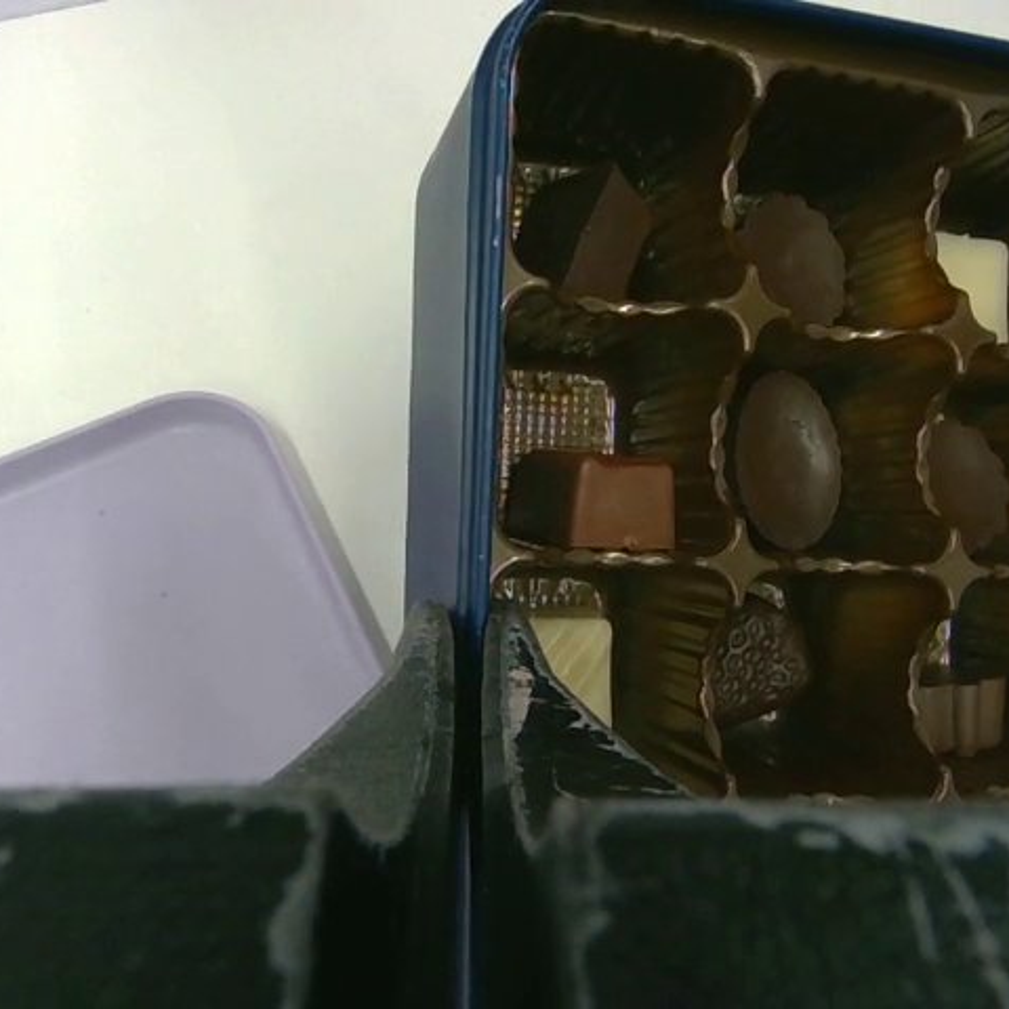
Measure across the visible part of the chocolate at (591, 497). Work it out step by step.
Actual size: about 1.6 cm
Opposite edges: (588, 547), (594, 455)
Size in pixels = sqrt((594 - 588)^2 + (547 - 455)^2) = 92 px
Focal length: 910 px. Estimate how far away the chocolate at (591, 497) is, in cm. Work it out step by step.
Distance = focal length * actual size / size in pixels = 910 * 1.6 / 92 = 15.8 cm
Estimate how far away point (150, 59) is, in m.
0.440
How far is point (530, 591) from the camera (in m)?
0.164
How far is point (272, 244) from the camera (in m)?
0.372
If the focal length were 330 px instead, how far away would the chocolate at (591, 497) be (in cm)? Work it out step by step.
Distance = focal length * actual size / size in pixels = 330 * 1.6 / 92 = 5.7 cm
